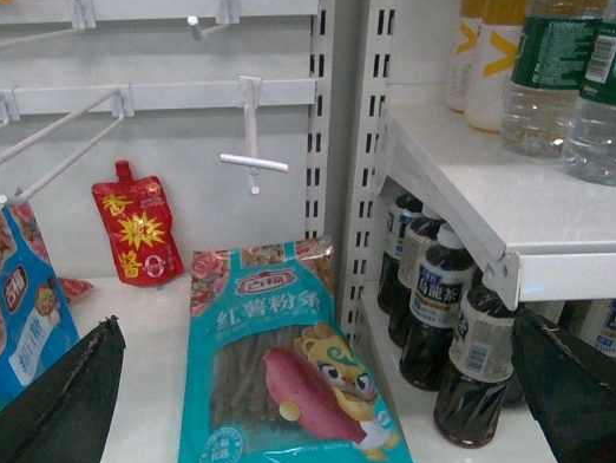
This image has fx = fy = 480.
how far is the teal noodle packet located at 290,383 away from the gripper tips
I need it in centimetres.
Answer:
36.7 centimeters
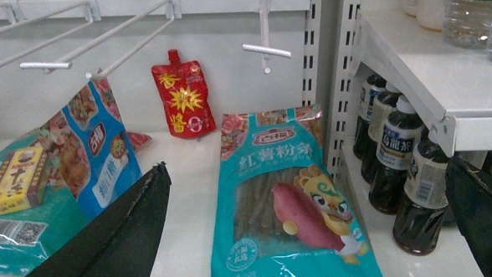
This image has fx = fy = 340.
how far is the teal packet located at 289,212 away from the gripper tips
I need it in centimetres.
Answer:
36.2 centimeters
